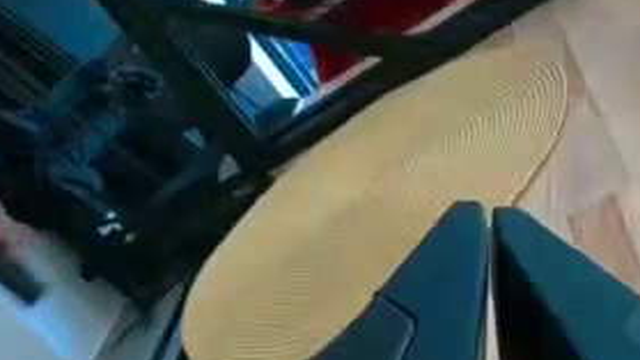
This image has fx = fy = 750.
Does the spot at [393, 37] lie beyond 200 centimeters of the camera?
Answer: No.
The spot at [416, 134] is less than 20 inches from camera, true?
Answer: No.
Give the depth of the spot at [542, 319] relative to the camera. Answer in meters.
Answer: Depth: 0.076 meters.
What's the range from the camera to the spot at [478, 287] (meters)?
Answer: Somewhere near 0.077 meters.
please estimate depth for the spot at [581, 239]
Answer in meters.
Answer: 0.396 meters or so.
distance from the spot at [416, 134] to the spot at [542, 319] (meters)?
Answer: Just about 0.584 meters.
